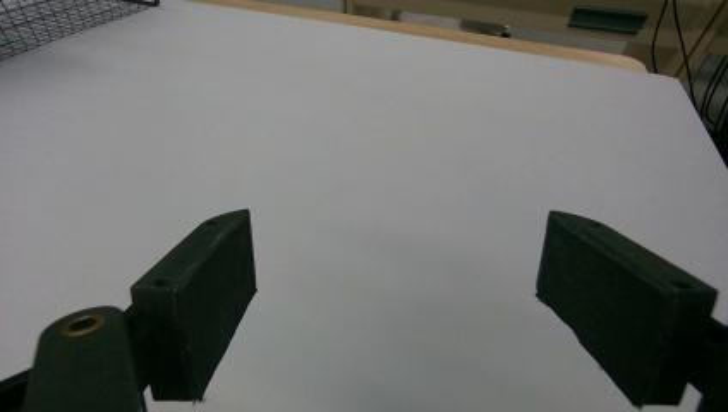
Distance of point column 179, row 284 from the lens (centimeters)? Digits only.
6.4
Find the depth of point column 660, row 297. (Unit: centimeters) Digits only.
6.5
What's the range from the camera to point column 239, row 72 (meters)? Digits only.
0.349
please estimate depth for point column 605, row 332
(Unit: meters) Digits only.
0.079
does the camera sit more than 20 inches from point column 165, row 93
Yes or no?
No.
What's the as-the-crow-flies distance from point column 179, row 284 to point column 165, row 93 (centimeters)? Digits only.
31.1
